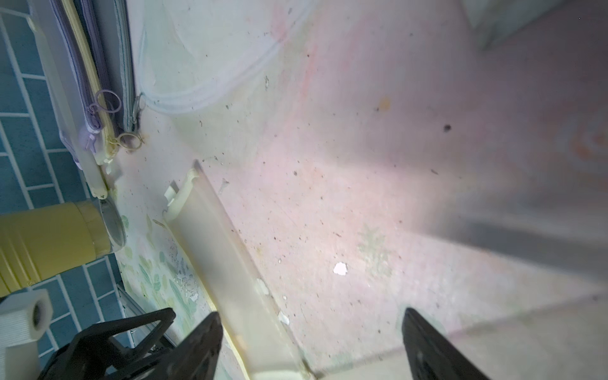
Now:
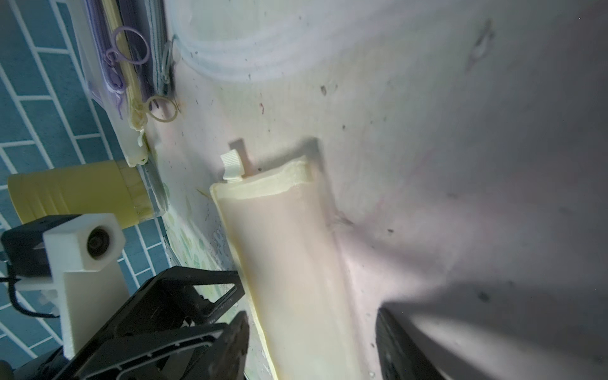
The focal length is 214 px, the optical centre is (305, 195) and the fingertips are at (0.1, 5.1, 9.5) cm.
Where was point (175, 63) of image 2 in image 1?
[141, 110]
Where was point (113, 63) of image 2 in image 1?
[94, 112]
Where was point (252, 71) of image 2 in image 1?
[193, 105]
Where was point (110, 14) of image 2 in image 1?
[93, 82]
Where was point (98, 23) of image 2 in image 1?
[84, 88]
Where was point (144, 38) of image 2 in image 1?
[118, 96]
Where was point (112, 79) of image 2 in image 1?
[93, 122]
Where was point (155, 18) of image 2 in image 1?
[128, 83]
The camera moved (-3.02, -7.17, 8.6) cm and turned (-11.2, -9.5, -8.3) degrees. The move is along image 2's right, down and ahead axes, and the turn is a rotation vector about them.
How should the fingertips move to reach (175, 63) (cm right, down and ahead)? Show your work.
In image 1: (141, 110)
Lens distortion: small
With the camera's turn undone = (141, 110) rotated by (11.2, 9.5, 8.3) degrees = (194, 48)
Parallax in x = 194 − 175 = 19 px
Pixels from centre = 194 − 305 = -111 px
Depth = (focal length × move right − pixels from centre × move ahead) / parallax = (214 × (-3.02) − (-111) × 8.6) / 19 = (-646.28 − (-954.6)) / 19 = 308.32 / 19 = 16.2 cm
Right of the camera ≈ -9.9 cm
Down from the camera ≈ -9.4 cm
Offset = (right, down, depth) − fingertips = (-9.9, -9.4, 16.2) − (0.1, 5.1, 9.5) = (-10.0, -14.5, 6.7) cm
Would closing now pinch that exact spot? no
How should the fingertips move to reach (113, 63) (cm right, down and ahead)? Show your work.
In image 1: (94, 112)
Lens distortion: small
With the camera's turn undone = (94, 112) rotated by (11.2, 9.5, 8.3) degrees = (153, 47)
Parallax in x = 153 − 113 = 40 px
Pixels from centre = 153 − 305 = -152 px
Depth = (focal length × move right − pixels from centre × move ahead) / parallax = (214 × (-3.02) − (-152) × 8.6) / 40 = (-646.28 − (-1307.2)) / 40 = 660.92 / 40 = 16.5 cm
Right of the camera ≈ -14.9 cm
Down from the camera ≈ -9.6 cm
Offset = (right, down, depth) − fingertips = (-14.9, -9.6, 16.5) − (0.1, 5.1, 9.5) = (-15.0, -14.7, 7.0) cm
Would closing now pinch that exact spot? no
